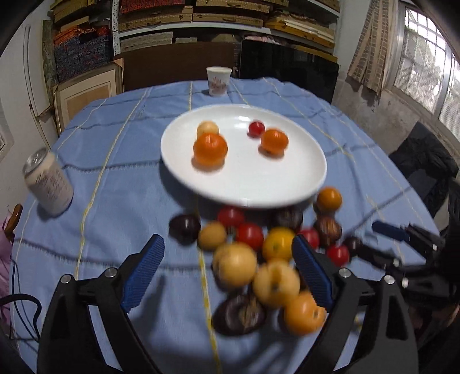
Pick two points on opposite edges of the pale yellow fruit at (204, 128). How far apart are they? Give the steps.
Actual size ≈ 3.3 cm
Endpoints: (196, 131), (217, 125)
Size in the image = √((217 − 196)² + (131 − 125)²) = 22 px
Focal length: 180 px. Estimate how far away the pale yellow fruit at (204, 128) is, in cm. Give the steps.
Depth = focal length × actual size / size in the image = 180 × 3.3 / 22 = 27.0 cm
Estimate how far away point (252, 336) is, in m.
0.120
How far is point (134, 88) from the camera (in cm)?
100.5
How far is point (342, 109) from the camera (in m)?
1.370
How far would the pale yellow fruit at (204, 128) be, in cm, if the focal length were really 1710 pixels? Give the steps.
Depth = focal length × actual size / size in the image = 1710 × 3.3 / 22 = 256.5 cm
